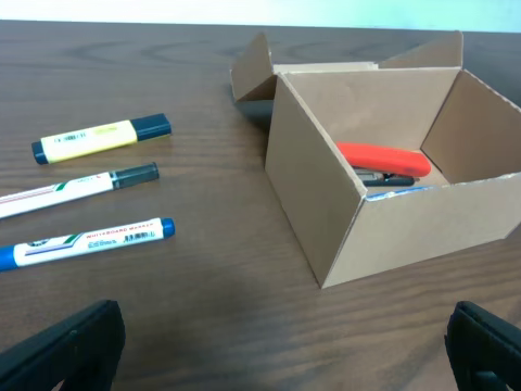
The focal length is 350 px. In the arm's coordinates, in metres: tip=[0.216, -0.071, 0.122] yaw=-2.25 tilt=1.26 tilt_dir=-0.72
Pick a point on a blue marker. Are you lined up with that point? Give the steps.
Blue marker: pixel (5, 259)
Spot straight below the gripper: below the picture
Offset right in the picture: about -0.160 m
Offset up in the picture: about 0.085 m
Picture right, in the arm's axes = (cos(yaw), sin(yaw)) = (cos(-2.25), sin(-2.25)) = (-0.628, -0.778)
Picture up, in the arm's axes = (-sin(yaw), cos(yaw)) = (0.778, -0.628)
Move = offset right * picture right + offset up * picture up = -0.160 * (-0.628, -0.778) + 0.085 * (0.778, -0.628) = (0.167, 0.071) m
New position = tip + move = (0.216, -0.071) + (0.167, 0.071) = (0.383, 0.000) m
Length of the move = sqrt(0.167^2 + 0.071^2) = 0.181 m
Lined up (within 0.02 m)? 0.181 >= 0.02, so no
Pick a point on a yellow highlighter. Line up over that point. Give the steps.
Yellow highlighter: pixel (61, 147)
Spot straight below the gripper: below the picture
Offset right in the picture: about -0.174 m
Offset up in the picture: about 0.196 m
Picture right, in the arm's axes = (cos(yaw), sin(yaw)) = (cos(-2.25), sin(-2.25)) = (-0.628, -0.778)
Picture up, in the arm's axes = (-sin(yaw), cos(yaw)) = (0.778, -0.628)
Move = offset right * picture right + offset up * picture up = -0.174 * (-0.628, -0.778) + 0.196 * (0.778, -0.628) = (0.262, 0.012) m
New position = tip + move = (0.216, -0.071) + (0.262, 0.012) = (0.478, -0.059) m
Length of the move = sqrt(0.262^2 + 0.012^2) = 0.262 m
Lined up to begin with (within 0.02 m)? 0.262 >= 0.02, so no
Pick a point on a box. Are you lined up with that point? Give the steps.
Box: pixel (396, 103)
Spot straight below the gripper: below the picture
Offset right in the picture: about 0.119 m
Offset up in the picture: about 0.259 m
Picture right, in the arm's axes = (cos(yaw), sin(yaw)) = (cos(-2.25), sin(-2.25)) = (-0.628, -0.778)
Picture up, in the arm's axes = (-sin(yaw), cos(yaw)) = (0.778, -0.628)
Move = offset right * picture right + offset up * picture up = 0.119 * (-0.628, -0.778) + 0.259 * (0.778, -0.628) = (0.127, -0.255) m
New position = tip + move = (0.216, -0.071) + (0.127, -0.255) = (0.343, -0.326) m
Length of the move = sqrt(0.127^2 + (-0.255)^2) = 0.285 m
Lined up (within 0.02 m)? 0.285 >= 0.02, so no
